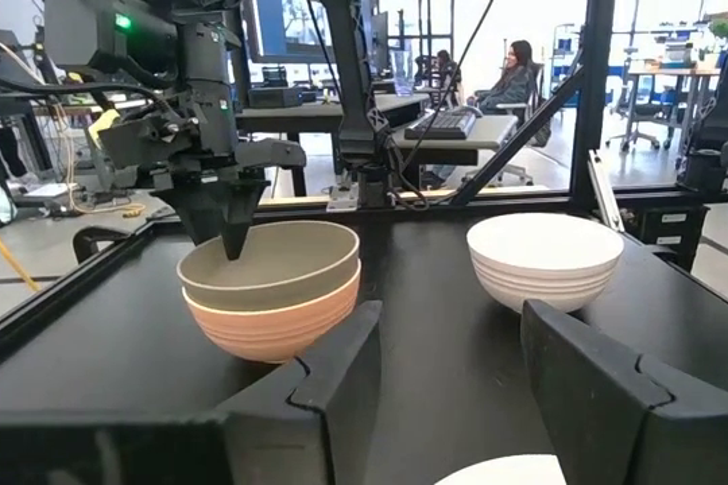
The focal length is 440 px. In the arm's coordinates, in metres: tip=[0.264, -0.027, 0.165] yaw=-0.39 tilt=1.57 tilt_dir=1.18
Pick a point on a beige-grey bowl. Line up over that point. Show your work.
Beige-grey bowl: pixel (295, 263)
Where the gripper would land: below the picture
Gap right in the picture: about -0.134 m
Gap up in the picture: about 0.317 m
Picture right, in the arm's axes = (cos(yaw), sin(yaw)) = (cos(-0.39), sin(-0.39)) = (0.925, -0.380)
Picture up, in the arm's axes = (-sin(yaw), cos(yaw)) = (0.380, 0.925)
Move = gap right * picture right + gap up * picture up = -0.134 * (0.925, -0.380) + 0.317 * (0.380, 0.925) = (-0.003, 0.344) m
Target = tip + move = (0.264, -0.027) + (-0.003, 0.344) = (0.261, 0.317) m
Length of the move = sqrt((-0.003)^2 + 0.344^2) = 0.344 m
Lined up before moving (within 0.02 m)? 0.344 >= 0.02, so no
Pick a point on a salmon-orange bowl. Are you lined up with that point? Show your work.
Salmon-orange bowl: pixel (266, 336)
Where the gripper would land: below the picture
Gap right in the picture: about -0.126 m
Gap up in the picture: about 0.191 m
Picture right, in the arm's axes = (cos(yaw), sin(yaw)) = (cos(-0.39), sin(-0.39)) = (0.925, -0.380)
Picture up, in the arm's axes = (-sin(yaw), cos(yaw)) = (0.380, 0.925)
Move = gap right * picture right + gap up * picture up = -0.126 * (0.925, -0.380) + 0.191 * (0.380, 0.925) = (-0.044, 0.225) m
Target = tip + move = (0.264, -0.027) + (-0.044, 0.225) = (0.220, 0.198) m
Length of the move = sqrt((-0.044)^2 + 0.225^2) = 0.229 m
Lined up (within 0.02 m)? 0.229 >= 0.02, so no
